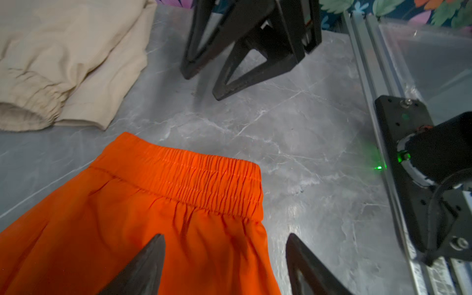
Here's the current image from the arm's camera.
### If a pan meant to centre the orange cloth at pixel (148, 189) went the right way but far too far, which edge of the view would the orange cloth at pixel (148, 189) drift toward, left or right?
(1) right (2) left
1

### If you stood where the camera is, facing the same way, which way, right or left, would you turn your head to look straight at the orange cloth at pixel (148, 189)?
(1) right (2) left
2

